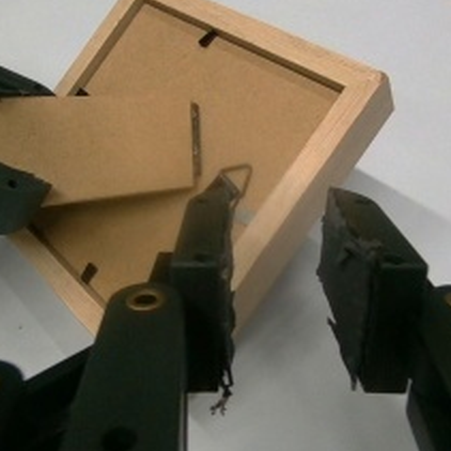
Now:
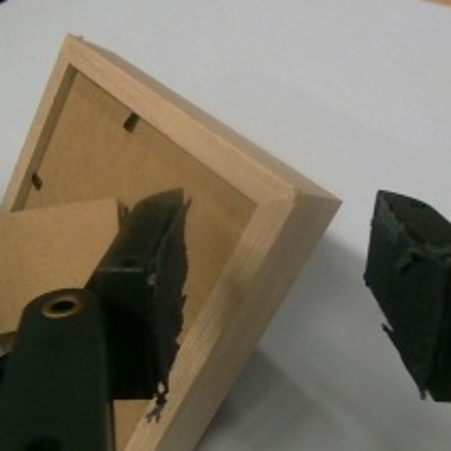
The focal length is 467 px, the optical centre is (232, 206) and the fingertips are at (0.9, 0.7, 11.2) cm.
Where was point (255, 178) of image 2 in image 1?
[342, 66]
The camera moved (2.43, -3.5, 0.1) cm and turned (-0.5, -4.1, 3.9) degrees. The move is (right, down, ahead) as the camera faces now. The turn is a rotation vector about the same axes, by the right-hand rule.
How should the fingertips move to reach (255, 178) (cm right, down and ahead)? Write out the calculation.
Match in image 1: (342, 66)
Lens distortion: small
With the camera's turn undone = (342, 66) rotated by (0.5, 4.1, -3.9) degrees = (368, 50)
Parallax in y = 50 − 178 = -128 px
Pixels from centre = 50 − 206 = -156 px
Depth = (focal length × move down − pixels from centre × move ahead) ÷ parallax = (467 × (-3.5) − (-156) × 0.1) ÷ (-128) = (-1634.5 − (-15.6)) ÷ (-128) = -1618.9 ÷ (-128) = 12.6 cm
Right of the camera = (x − centre x) × depth ÷ focal length = (255 − 232) × 12.6 ÷ 467 = 0.6 cm
Down from the camera = (y − centre y) × depth ÷ focal length = (178 − 206) × 12.6 ÷ 467 = -0.8 cm
From the fingertips = (right, down, depth) − fingertips = (0.6, -0.8, 12.6) − (0.9, 0.7, 11.2) = (-0.3, -1.5, 1.4) cm
Between the fingers? no
